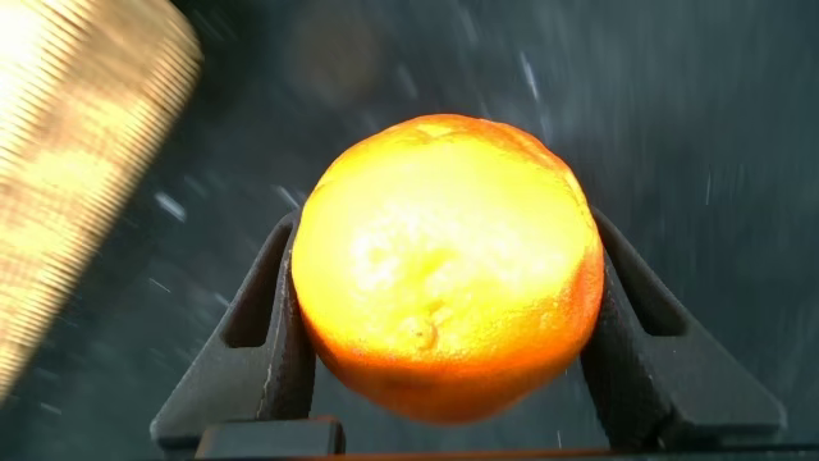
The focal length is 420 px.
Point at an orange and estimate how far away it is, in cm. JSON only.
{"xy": [448, 247], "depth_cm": 7.4}
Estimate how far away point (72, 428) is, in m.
0.20
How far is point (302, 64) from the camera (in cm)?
18.5
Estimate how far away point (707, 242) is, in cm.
18.4
